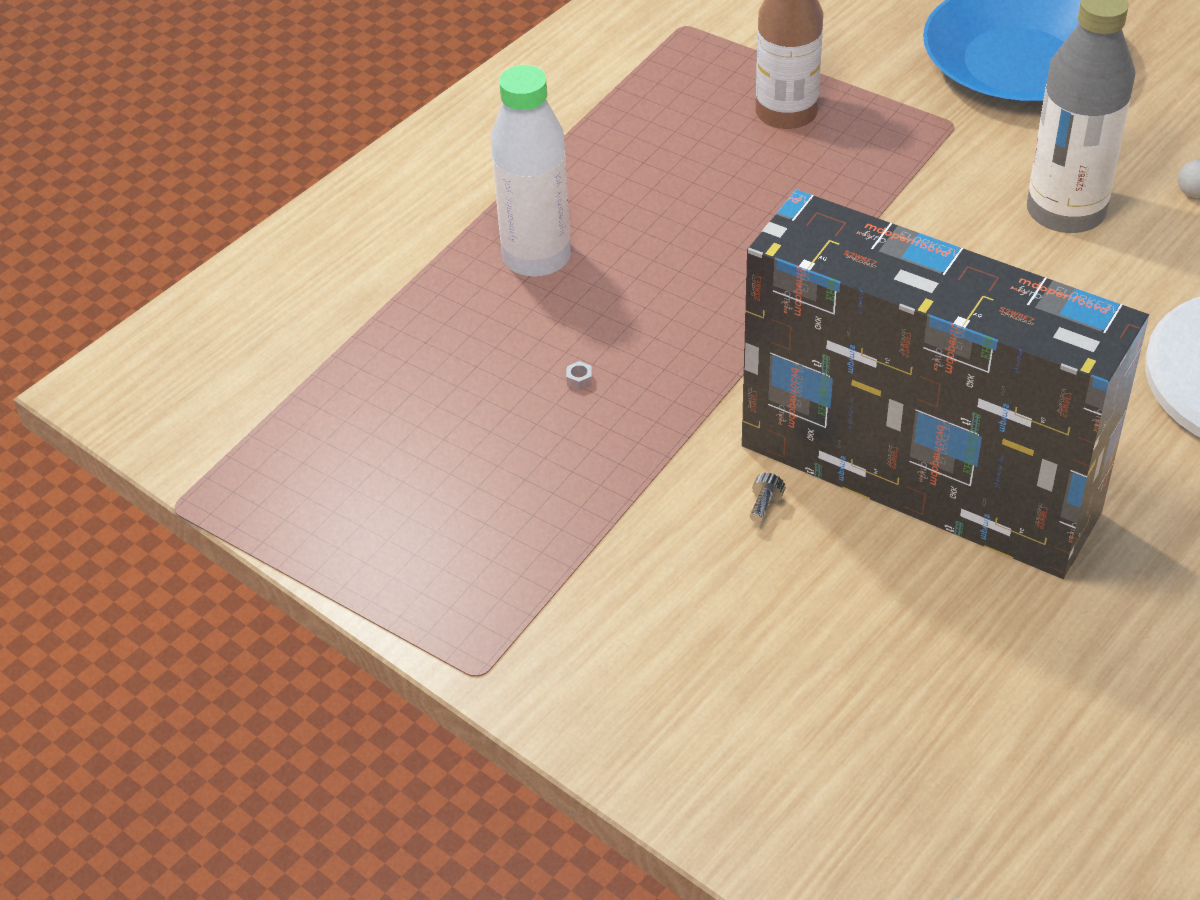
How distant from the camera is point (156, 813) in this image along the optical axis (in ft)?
7.07

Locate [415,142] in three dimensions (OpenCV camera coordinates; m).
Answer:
(-0.136, -0.226, 1.432)

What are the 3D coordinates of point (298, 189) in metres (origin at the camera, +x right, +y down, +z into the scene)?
(-0.445, -0.384, 2.869)

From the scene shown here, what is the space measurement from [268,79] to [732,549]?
208.5cm

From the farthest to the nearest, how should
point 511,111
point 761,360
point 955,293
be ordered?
point 511,111
point 761,360
point 955,293

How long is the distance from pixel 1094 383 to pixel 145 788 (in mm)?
1449

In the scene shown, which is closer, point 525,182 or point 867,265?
point 867,265

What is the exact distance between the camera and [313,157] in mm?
2918

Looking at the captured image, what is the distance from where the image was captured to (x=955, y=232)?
4.412 feet

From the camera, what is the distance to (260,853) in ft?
6.94

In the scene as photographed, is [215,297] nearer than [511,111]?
No

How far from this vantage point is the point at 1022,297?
105.9cm

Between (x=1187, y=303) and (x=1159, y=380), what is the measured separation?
0.240 ft

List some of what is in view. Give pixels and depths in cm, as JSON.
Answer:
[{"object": "bolt", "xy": [766, 493], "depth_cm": 117.3}, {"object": "nut", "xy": [579, 370], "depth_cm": 126.0}]

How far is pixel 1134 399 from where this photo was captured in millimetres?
1233

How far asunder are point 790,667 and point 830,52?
58.0cm

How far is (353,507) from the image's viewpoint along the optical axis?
46.95 inches

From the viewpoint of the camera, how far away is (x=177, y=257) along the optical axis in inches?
109.34
